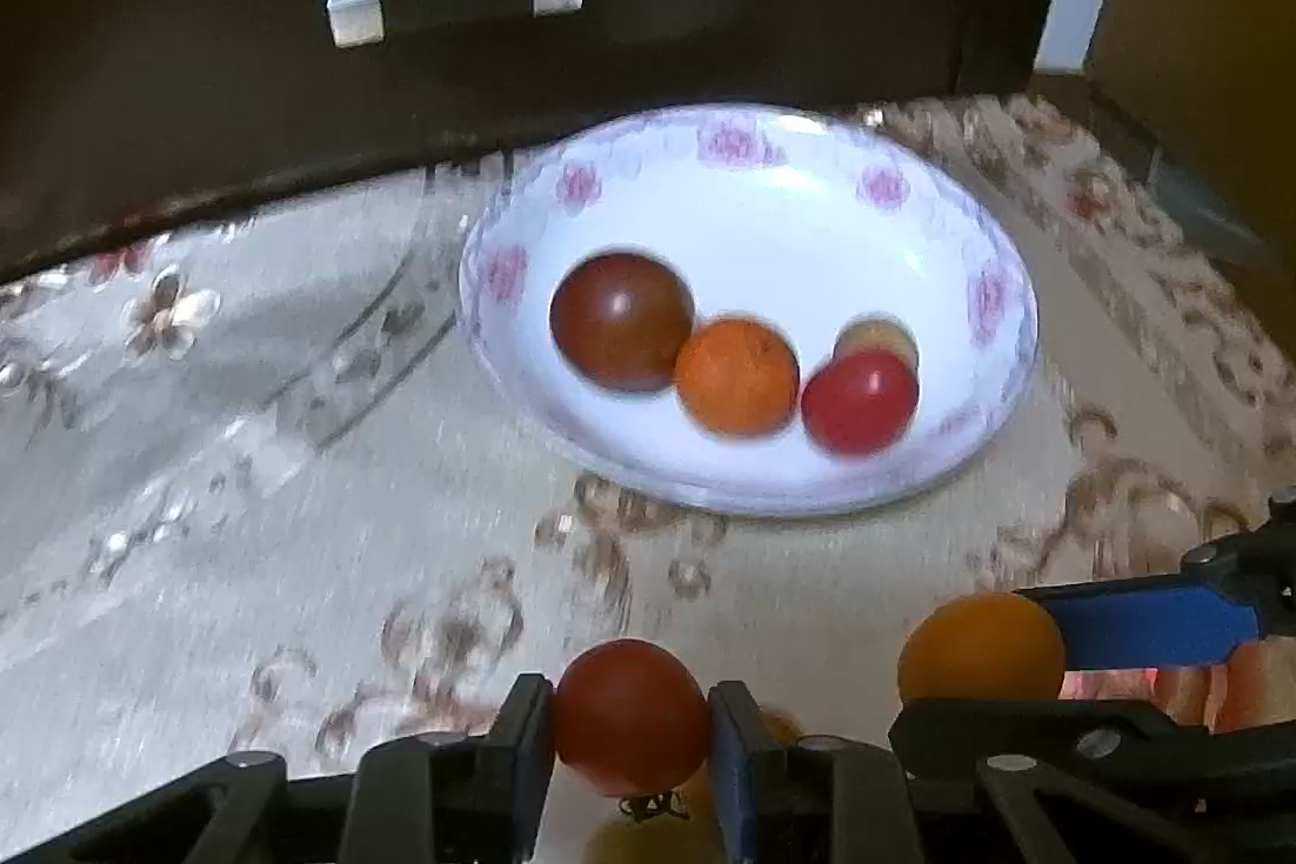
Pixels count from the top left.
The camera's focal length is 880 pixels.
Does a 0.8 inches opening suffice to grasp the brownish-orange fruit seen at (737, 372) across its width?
No
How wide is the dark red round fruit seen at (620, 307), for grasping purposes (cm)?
3.9
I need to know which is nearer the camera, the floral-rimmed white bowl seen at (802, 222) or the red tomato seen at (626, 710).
red tomato
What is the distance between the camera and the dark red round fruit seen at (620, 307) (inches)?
9.3
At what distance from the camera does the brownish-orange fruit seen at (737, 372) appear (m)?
0.233
